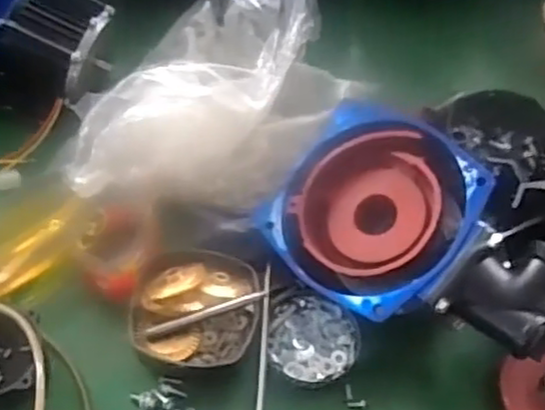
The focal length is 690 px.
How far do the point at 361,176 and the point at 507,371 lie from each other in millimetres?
258

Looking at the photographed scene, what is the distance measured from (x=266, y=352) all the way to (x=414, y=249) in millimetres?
189

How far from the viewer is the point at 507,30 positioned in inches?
47.22

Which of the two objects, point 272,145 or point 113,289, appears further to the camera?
point 272,145

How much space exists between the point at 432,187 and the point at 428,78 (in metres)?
0.496

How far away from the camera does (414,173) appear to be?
2.470ft

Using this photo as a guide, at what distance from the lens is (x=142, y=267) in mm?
742

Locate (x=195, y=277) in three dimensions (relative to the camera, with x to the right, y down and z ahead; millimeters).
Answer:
(-85, 79, 750)

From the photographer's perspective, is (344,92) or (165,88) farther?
(344,92)

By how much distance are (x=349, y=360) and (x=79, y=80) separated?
18.63 inches

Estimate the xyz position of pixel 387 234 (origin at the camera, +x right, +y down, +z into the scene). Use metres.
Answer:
(0.123, 0.032, 0.754)

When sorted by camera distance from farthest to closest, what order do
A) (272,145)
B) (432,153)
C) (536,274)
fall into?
(272,145) → (432,153) → (536,274)

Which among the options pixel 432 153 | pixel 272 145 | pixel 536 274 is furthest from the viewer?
pixel 272 145

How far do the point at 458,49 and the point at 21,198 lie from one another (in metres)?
0.780

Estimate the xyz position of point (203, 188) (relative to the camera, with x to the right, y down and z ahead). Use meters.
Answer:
(-0.082, -0.019, 0.809)

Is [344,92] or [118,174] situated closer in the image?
[118,174]

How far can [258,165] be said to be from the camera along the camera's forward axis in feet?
2.740

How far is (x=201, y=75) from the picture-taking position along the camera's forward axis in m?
0.839

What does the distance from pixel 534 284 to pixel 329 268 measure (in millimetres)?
200

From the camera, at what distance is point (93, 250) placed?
0.777 m

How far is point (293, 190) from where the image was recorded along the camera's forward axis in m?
0.780

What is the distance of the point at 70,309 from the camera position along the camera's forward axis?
29.76 inches

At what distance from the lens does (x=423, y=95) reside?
1.149m
